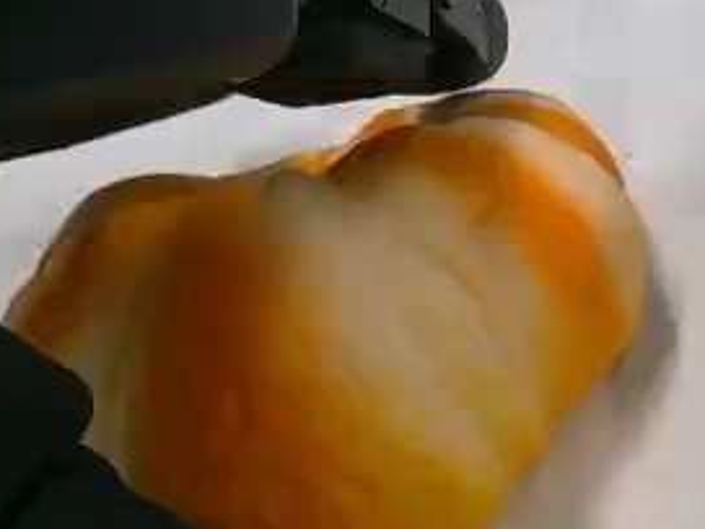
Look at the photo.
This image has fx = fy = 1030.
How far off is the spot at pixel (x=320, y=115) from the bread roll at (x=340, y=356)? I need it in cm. 13.2 centimetres or so.
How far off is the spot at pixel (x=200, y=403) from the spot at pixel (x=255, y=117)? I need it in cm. 14.1 centimetres or so.
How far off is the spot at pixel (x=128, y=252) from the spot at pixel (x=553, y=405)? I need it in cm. 6.2 centimetres or so.
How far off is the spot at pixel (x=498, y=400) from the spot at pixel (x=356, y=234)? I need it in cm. 2.9 centimetres or so.
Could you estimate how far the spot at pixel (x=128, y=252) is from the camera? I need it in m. 0.135 metres, roughly.
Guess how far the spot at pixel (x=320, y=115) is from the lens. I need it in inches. I'd say 9.7 inches.
